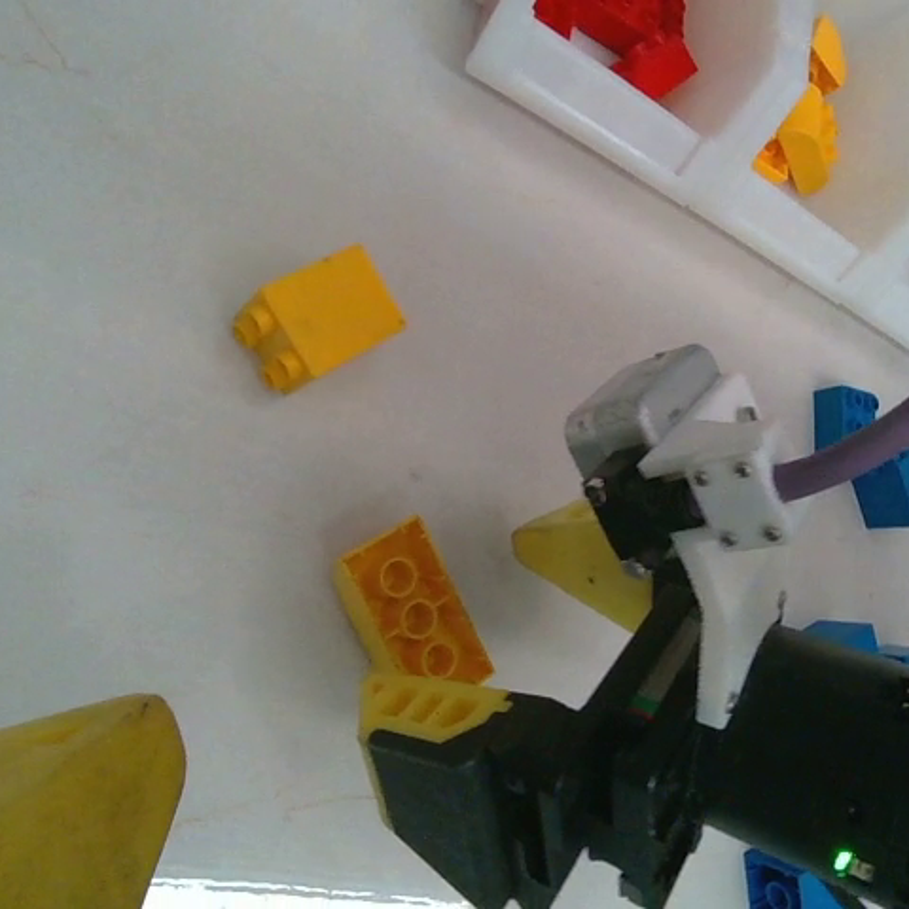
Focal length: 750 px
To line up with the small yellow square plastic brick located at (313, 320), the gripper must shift left.
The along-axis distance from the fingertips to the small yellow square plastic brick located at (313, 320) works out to 0.155 meters.
